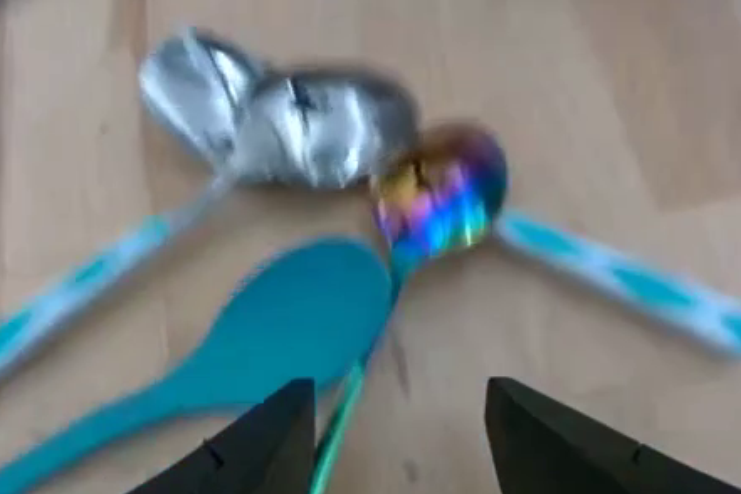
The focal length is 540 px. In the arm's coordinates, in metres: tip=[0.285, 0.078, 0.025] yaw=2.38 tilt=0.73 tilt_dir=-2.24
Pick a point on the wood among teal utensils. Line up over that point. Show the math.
Wood among teal utensils: at (247, 343)
Going straight down, the gripper lands at: (399, 418)
Gap right in the picture ≈ -0.038 m
Gap up in the picture ≈ 0.019 m
Picture right, in the arm's axes = (cos(yaw), sin(yaw)) = (cos(2.38), sin(2.38)) = (-0.724, 0.690)
Picture up, in the arm's axes = (-sin(yaw), cos(yaw)) = (-0.690, -0.724)
Move = gap right · picture right + gap up · picture up = -0.038 · (-0.724, 0.690) + 0.019 · (-0.690, -0.724) = (0.014, -0.040) m
Goal = tip + move = (0.285, 0.078) + (0.014, -0.040) = (0.299, 0.038) m
Length of the move = √(0.014² + (-0.040)²) = 0.042 m
Lined up already (within 0.02 m)? 0.042 ≥ 0.02, so no
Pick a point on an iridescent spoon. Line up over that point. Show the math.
Iridescent spoon: at (441, 192)
Going straight down, the gripper lands at: (399, 418)
Gap right in the picture ≈ 0.013 m
Gap up in the picture ≈ 0.053 m
Picture right, in the arm's axes = (cos(yaw), sin(yaw)) = (cos(2.38), sin(2.38)) = (-0.724, 0.690)
Picture up, in the arm's axes = (-sin(yaw), cos(yaw)) = (-0.690, -0.724)
Move = gap right · picture right + gap up · picture up = 0.013 · (-0.724, 0.690) + 0.053 · (-0.690, -0.724) = (-0.046, -0.029) m
Goal = tip + move = (0.285, 0.078) + (-0.046, -0.029) = (0.239, 0.049) m
Length of the move = √((-0.046)² + (-0.029)²) = 0.054 m
Lined up already (within 0.02 m)? 0.054 ≥ 0.02, so no
